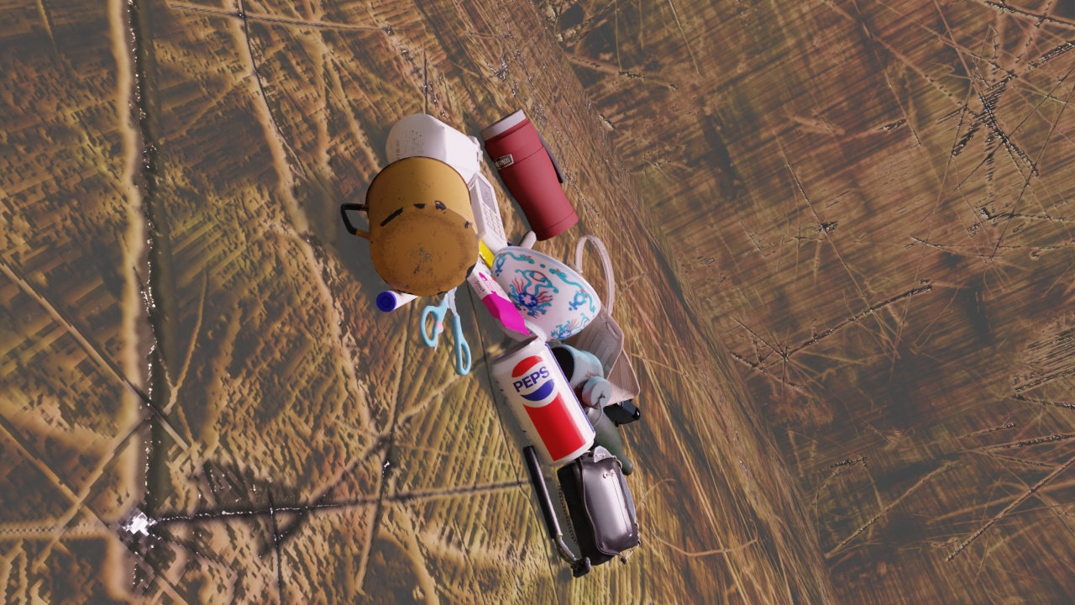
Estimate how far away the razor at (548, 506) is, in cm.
80.6
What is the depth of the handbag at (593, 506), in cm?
84.7
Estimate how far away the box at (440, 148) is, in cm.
89.8
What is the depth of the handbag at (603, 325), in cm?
100.0
